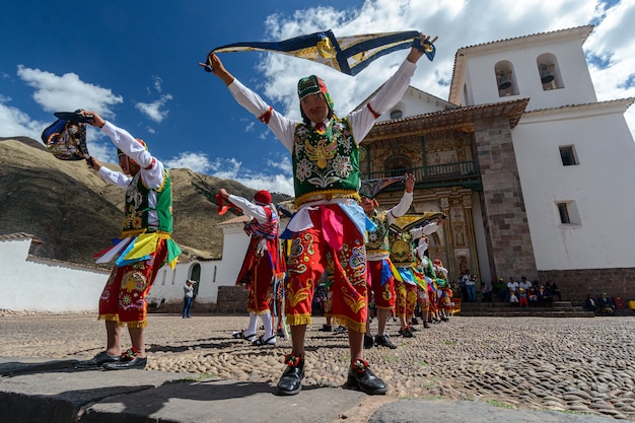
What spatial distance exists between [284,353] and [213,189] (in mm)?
73668

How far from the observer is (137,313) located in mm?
2537

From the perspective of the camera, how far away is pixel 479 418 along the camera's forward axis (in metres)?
1.14

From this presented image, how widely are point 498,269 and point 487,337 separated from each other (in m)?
10.7

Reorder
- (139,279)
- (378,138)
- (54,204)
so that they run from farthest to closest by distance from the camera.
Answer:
(54,204) → (378,138) → (139,279)

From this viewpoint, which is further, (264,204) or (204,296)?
(204,296)

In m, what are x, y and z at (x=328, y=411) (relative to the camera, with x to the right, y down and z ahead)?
(0.04, 0.79, 1.31)

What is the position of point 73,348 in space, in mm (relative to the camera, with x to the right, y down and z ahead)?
(-2847, 1598, 3885)

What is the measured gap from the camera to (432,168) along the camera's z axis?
17.9m

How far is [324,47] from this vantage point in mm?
2482

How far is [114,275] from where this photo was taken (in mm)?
2684

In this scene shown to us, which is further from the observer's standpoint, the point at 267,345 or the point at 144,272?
the point at 267,345

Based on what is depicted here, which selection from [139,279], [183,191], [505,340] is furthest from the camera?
[183,191]

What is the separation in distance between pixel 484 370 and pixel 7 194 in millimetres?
54791

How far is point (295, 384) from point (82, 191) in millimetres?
55146

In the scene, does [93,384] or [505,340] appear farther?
[505,340]

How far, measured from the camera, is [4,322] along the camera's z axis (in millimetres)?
10039

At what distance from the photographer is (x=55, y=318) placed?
13008mm

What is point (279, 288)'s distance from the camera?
14.6 feet

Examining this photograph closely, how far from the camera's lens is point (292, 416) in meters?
1.24

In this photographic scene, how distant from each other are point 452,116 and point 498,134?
7.52 ft

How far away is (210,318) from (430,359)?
12191mm

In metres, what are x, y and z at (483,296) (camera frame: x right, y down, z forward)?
(7.08, 3.64, 14.20)
